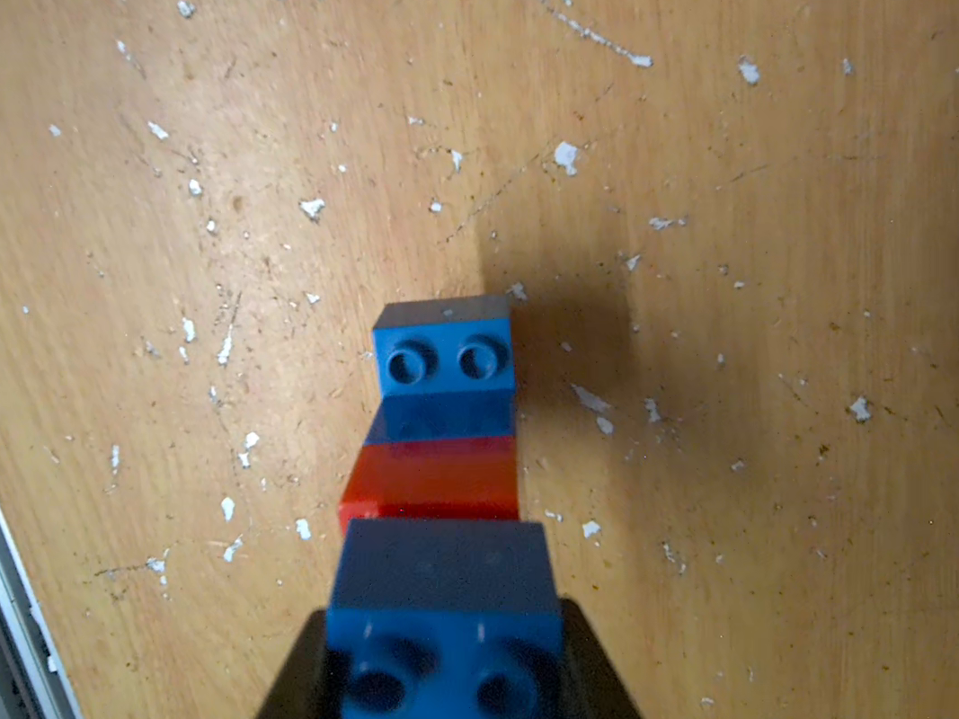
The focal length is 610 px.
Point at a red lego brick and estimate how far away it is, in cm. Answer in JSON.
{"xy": [439, 481], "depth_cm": 10.8}
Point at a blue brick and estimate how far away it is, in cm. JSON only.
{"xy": [445, 616], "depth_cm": 7.7}
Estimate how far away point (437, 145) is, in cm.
17.9
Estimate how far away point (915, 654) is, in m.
0.207
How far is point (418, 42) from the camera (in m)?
0.172
